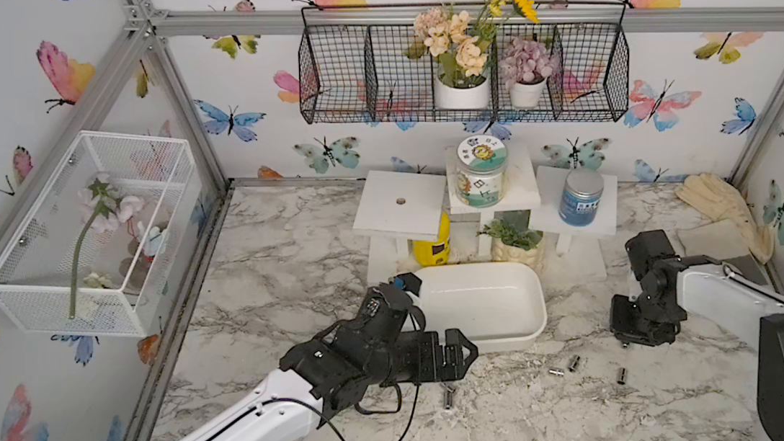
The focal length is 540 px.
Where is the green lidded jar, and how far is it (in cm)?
(480, 159), 83.0 cm
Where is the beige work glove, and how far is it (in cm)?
(713, 194), 120.5 cm
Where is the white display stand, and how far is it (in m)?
(406, 218), 0.964 m
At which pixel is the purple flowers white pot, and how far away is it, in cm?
(525, 65), 91.2 cm
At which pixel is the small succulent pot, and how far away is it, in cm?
(510, 245), 99.6 cm
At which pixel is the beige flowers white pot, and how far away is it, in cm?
(461, 78), 94.3 cm
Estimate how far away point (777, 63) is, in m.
1.04
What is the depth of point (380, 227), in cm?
94.6
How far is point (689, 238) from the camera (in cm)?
113.0
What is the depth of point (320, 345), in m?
0.61
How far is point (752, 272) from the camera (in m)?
1.07
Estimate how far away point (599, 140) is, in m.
1.19
